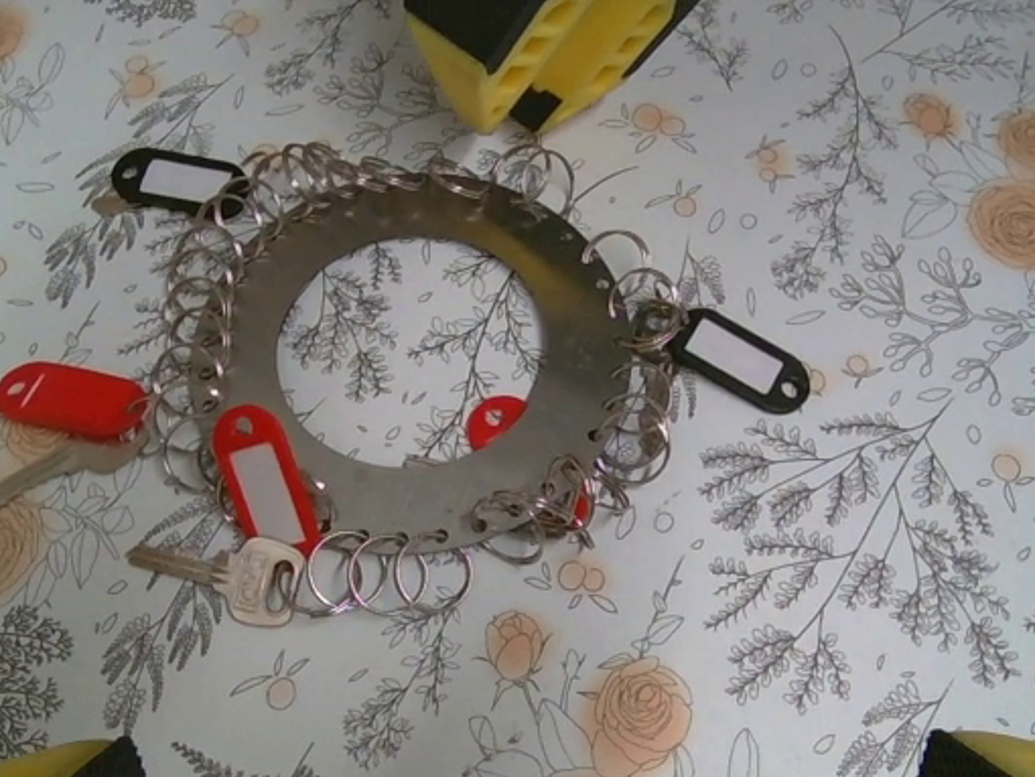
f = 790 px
What does the red tag at (88,402) measure lengthwise? Report lengths in inches. Number only.
Answer:
1.8
What depth would a depth sensor at the camera report for the silver key at (246,575)? Report lengths in inches. Number only.
Answer:
9.0
